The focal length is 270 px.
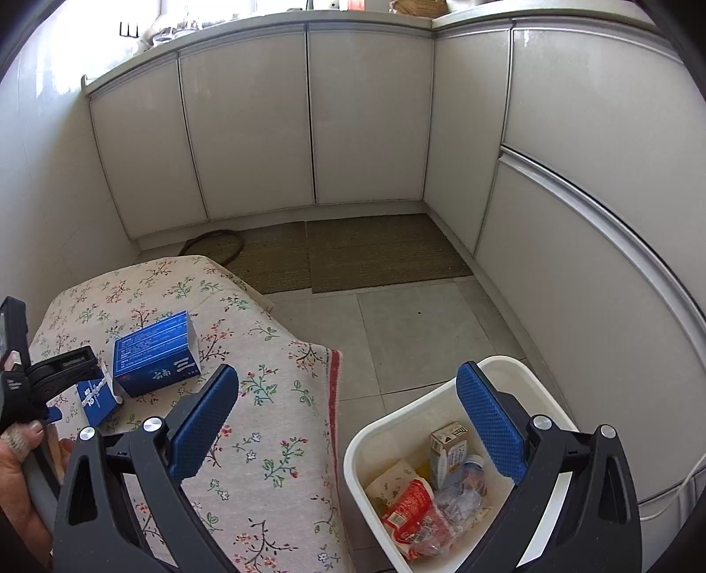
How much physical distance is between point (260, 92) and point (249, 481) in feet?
2.89

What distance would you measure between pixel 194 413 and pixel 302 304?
622 millimetres

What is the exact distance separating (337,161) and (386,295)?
466 millimetres

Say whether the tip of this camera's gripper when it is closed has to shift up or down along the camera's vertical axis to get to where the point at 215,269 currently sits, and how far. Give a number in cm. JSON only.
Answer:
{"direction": "up", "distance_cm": 7.2}

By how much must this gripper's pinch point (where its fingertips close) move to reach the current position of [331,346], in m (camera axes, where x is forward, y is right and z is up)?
(0.465, -0.036, -0.084)

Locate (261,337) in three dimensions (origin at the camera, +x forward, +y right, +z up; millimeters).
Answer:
(288, -95, -51)

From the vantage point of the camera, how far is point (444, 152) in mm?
722

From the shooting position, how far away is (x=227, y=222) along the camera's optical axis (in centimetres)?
91.2

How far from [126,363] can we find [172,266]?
0.723 feet

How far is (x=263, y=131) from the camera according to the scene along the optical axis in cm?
70.1

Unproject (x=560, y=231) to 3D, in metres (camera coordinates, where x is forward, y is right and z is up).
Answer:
(0.359, 0.370, 0.106)

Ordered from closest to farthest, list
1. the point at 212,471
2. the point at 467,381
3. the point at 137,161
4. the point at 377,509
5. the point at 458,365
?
the point at 467,381 → the point at 212,471 → the point at 377,509 → the point at 458,365 → the point at 137,161

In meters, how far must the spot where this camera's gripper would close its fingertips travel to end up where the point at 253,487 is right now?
0.15

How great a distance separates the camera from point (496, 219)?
0.55m

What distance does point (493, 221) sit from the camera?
0.56 metres

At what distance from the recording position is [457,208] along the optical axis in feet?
2.38

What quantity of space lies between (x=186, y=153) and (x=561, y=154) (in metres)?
0.98

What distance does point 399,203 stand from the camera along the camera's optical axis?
965 millimetres

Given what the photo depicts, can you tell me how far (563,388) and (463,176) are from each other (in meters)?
0.58

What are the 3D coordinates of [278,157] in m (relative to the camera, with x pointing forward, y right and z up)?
(0.772, -0.220, 0.426)

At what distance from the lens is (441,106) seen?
657mm

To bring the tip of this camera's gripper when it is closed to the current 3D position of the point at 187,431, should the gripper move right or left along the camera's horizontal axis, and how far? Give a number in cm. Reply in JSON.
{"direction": "left", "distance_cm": 4.9}

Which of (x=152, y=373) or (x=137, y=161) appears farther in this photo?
(x=137, y=161)

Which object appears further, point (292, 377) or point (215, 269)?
point (215, 269)

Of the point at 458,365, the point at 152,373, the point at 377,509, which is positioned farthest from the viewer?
the point at 458,365

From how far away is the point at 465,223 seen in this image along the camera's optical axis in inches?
27.33
